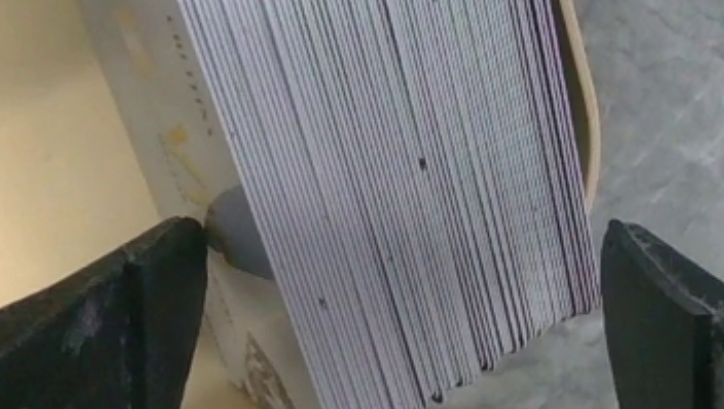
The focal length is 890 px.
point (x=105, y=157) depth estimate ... 17 cm
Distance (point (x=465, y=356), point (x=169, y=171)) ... 6 cm
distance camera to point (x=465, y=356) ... 15 cm
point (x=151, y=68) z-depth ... 14 cm
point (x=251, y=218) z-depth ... 13 cm
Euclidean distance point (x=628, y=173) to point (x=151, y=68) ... 15 cm
